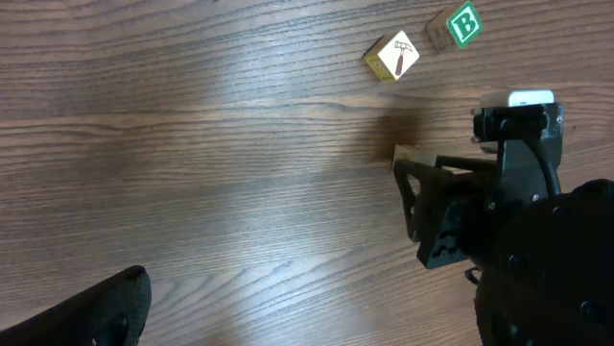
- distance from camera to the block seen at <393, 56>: 26.5 cm.
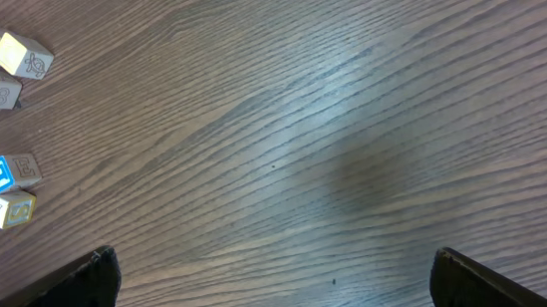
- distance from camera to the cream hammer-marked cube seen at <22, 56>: 29.5 cm.
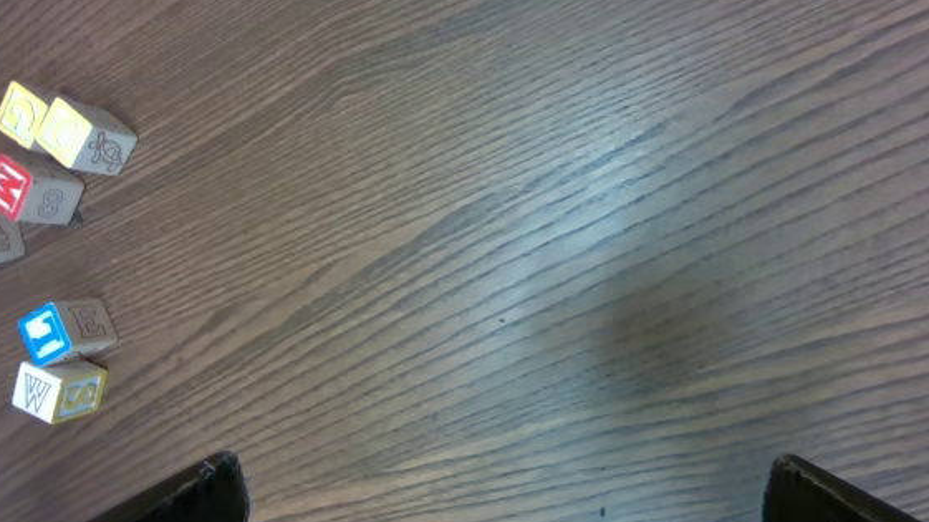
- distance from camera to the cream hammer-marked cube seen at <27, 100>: 30.1 cm.
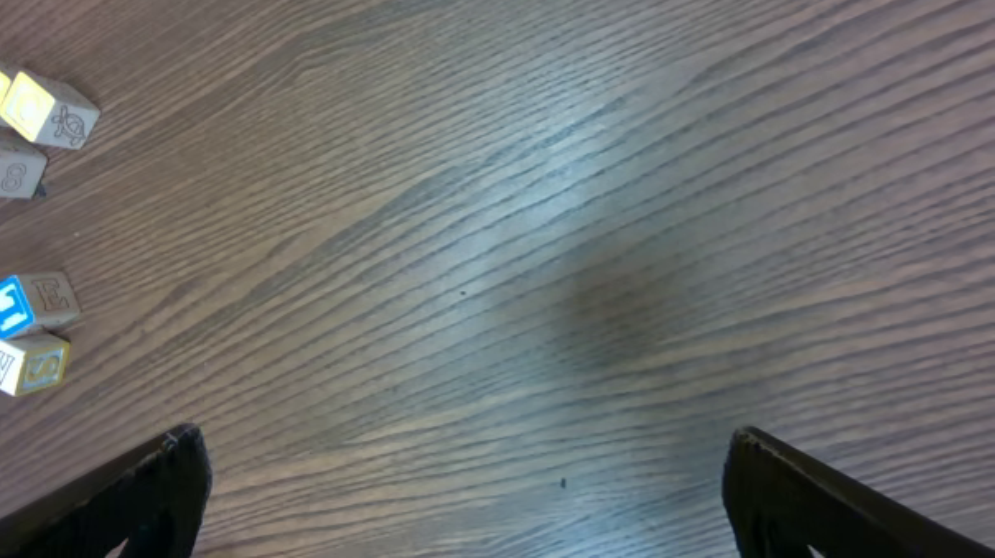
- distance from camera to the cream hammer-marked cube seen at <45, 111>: 29.5 cm.
